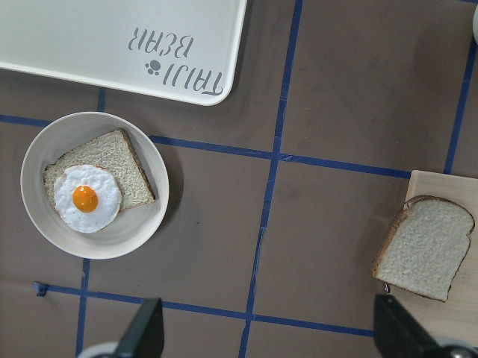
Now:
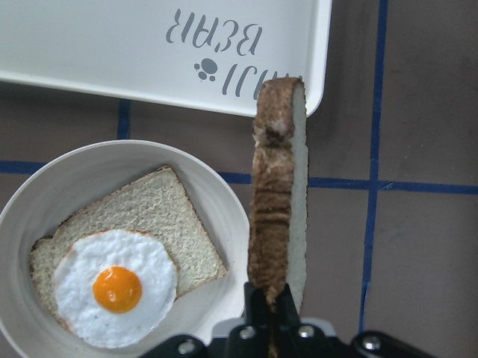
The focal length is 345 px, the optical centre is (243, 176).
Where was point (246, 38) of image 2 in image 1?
[181, 45]
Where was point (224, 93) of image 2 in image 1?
[164, 84]
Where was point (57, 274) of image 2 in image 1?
[55, 185]
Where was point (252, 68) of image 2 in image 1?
[185, 66]
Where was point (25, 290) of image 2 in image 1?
[42, 192]
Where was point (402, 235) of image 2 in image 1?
[298, 197]
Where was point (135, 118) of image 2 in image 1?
[108, 98]
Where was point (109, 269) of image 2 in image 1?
[81, 186]
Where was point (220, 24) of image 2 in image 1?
[164, 36]
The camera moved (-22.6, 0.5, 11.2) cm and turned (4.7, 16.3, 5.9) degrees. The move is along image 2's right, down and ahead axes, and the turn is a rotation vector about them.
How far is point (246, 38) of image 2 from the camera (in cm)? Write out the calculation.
In image 1: (181, 45)
Lens distortion: small
With the camera's turn undone = (181, 45) rotated by (-4.7, -16.3, -5.9) degrees = (61, 78)
Disparity in x = 61 − 246 = -185 px
Pixels from centre = 61 − 243 = -182 px
Depth = (focal length × move right − pixels from centre × move ahead) ÷ disparity = (345 × (-22.6) − (-182) × 11.2) ÷ (-185) = (-7797 − (-2038.4)) ÷ (-185) = -5758.6 ÷ (-185) = 31.1 cm
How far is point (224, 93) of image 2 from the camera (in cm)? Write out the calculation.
In image 1: (164, 84)
Lens distortion: small
With the camera's turn undone = (164, 84) rotated by (-4.7, -16.3, -5.9) degrees = (44, 120)
Disparity in x = 44 − 224 = -180 px
Pixels from centre = 44 − 243 = -199 px
Depth = (focal length × move right − pixels from centre × move ahead) ÷ disparity = (345 × (-22.6) − (-199) × 11.2) ÷ (-180) = (-7797 − (-2228.8)) ÷ (-180) = -5568.2 ÷ (-180) = 30.9 cm
